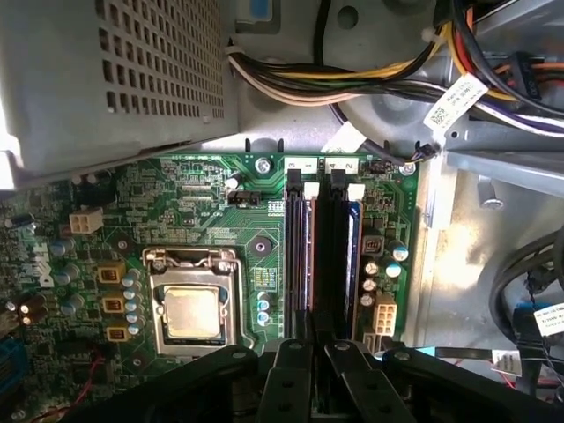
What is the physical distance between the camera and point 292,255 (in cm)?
18.1

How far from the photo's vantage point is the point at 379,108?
0.178 meters

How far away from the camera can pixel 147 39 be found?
65 mm

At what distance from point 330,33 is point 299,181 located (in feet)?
0.242

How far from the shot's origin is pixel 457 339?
22.0 cm

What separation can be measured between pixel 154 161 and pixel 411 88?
13.0 cm

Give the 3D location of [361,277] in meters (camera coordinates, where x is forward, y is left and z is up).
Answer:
(0.181, -0.041, -0.032)

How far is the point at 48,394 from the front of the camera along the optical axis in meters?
0.216

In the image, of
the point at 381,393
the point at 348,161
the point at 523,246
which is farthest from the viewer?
the point at 523,246

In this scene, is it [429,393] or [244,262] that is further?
[244,262]

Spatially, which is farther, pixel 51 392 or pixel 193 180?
pixel 51 392

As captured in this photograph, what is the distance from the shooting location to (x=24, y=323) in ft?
0.664

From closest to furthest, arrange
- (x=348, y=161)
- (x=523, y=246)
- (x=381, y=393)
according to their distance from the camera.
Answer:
(x=381, y=393)
(x=348, y=161)
(x=523, y=246)

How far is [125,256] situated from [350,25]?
16.6 centimetres

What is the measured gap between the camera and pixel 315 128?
0.179m

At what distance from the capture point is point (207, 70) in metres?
0.112

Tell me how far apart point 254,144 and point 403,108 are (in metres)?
0.078

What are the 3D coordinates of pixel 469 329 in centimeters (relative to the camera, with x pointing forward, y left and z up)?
(21.8, -11.8, -7.2)

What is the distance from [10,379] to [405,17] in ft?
0.954

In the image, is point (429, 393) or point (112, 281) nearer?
point (429, 393)

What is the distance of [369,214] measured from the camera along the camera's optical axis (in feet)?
0.597

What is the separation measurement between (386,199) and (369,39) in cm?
7.9

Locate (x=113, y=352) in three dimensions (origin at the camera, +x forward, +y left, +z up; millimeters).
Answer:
(206, 101, -82)
